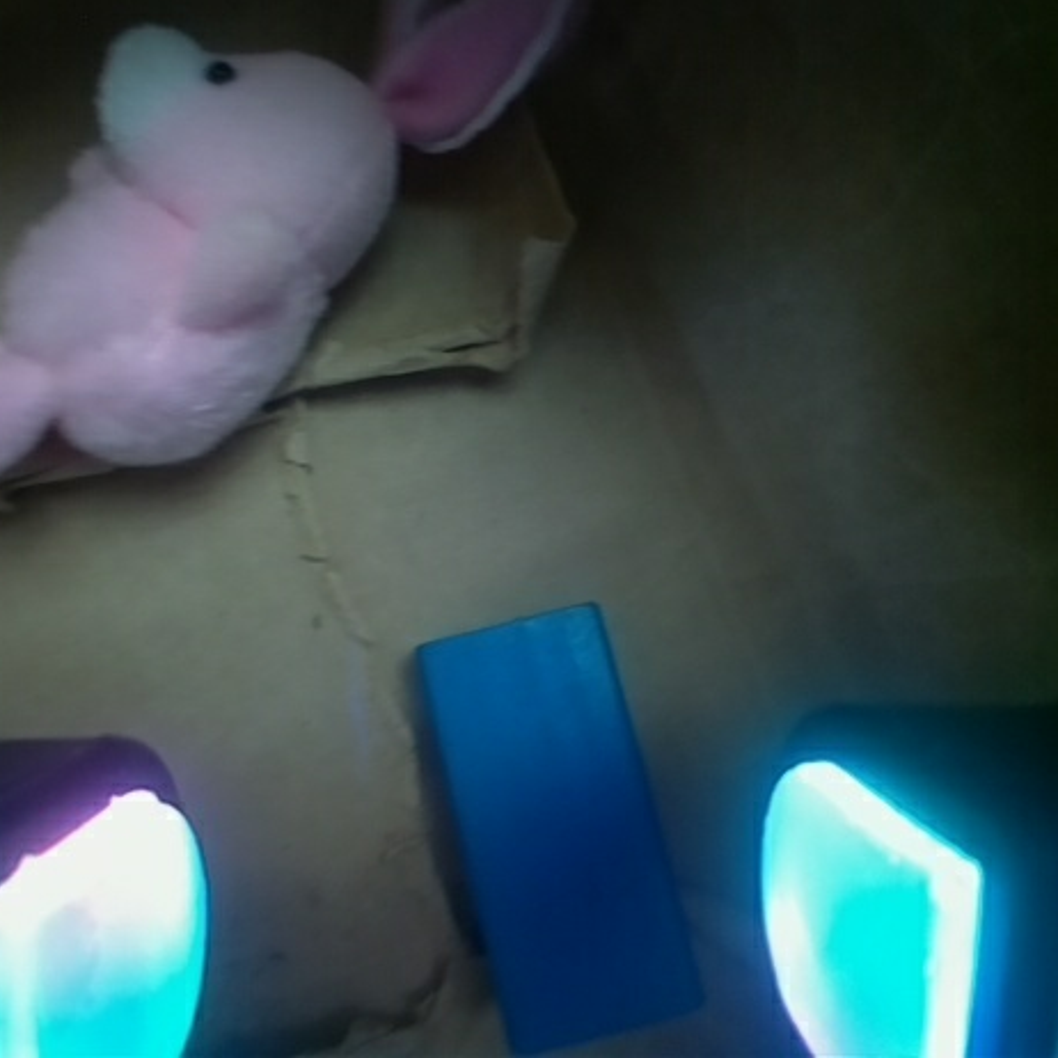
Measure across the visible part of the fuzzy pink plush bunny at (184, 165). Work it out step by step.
Physical span: about 4.0 cm
Endpoints: (98, 95), (331, 285)
Span in the image = sqrt((331 - 98)^2 + (285 - 95)^2) = 301 px
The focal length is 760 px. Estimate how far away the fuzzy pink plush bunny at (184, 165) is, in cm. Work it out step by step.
Distance = focal length * physical span / span in the image = 760 * 4.0 / 301 = 10.1 cm
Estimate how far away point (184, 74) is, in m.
0.097
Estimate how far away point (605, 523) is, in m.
0.135
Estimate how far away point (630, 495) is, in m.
0.135
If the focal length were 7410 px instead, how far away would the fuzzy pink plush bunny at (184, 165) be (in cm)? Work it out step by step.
Distance = focal length * physical span / span in the image = 7410 * 4.0 / 301 = 98.5 cm
